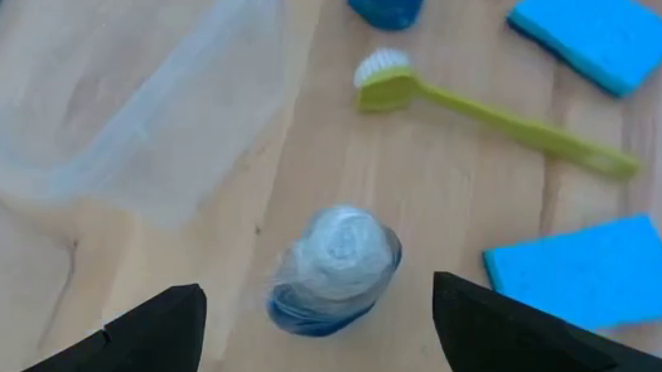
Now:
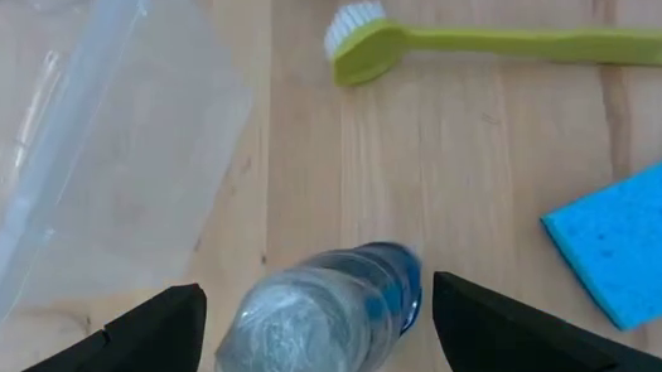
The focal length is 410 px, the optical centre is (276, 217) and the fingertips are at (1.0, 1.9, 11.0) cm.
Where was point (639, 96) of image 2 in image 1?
[567, 184]
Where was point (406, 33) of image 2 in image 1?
[419, 85]
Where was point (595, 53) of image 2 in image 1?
[548, 145]
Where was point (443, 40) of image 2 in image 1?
[445, 100]
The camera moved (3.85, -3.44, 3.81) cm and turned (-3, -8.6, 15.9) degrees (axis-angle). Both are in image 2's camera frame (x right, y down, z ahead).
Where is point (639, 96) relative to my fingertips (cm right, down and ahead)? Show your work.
In image 1: (567, 184)
Lens distortion: small
Corrected for the turn = (567, 184) rotated by (3, 8.6, -15.9) degrees = (647, 58)
Shift in y = 58 − 96 = -38 px
Pixels from centre = 58 − 217 = -159 px
Depth = (focal length × move down − pixels from centre × move ahead) / shift = (410 × (-3.44) − (-159) × 3.81) / (-38) = (-1410.4 − (-605.79)) / (-38) = -804.61 / (-38) = 21.2 cm
Right of the camera ≈ 19.1 cm
Down from the camera ≈ -6.3 cm
Offset = (right, down, depth) − fingertips = (19.1, -6.3, 21.2) − (1.0, 1.9, 11.0) = (18.1, -8.2, 10.2) cm
If I closed now, would that point be between the fingertips? no
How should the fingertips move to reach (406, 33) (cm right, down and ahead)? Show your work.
In image 1: (419, 85)
Lens distortion: small
Corrected for the turn = (419, 85) rotated by (3, 8.6, -15.9) degrees = (446, 6)
Shift in x = 446 − 406 = 40 px
Pixels from centre = 446 − 276 = 170 px
Depth = (focal length × move right − pixels from centre × move ahead) / shift = (410 × 3.85 − 170 × 3.81) / 40 = (1578.5 − 647.7) / 40 = 930.8 / 40 = 23.3 cm
Right of the camera ≈ 7.5 cm
Down from the camera ≈ -10.6 cm
Offset = (right, down, depth) − fingertips = (7.5, -10.6, 23.3) − (1.0, 1.9, 11.0) = (6.5, -12.5, 12.3) cm
If I closed now, would that point be between the fingertips? no
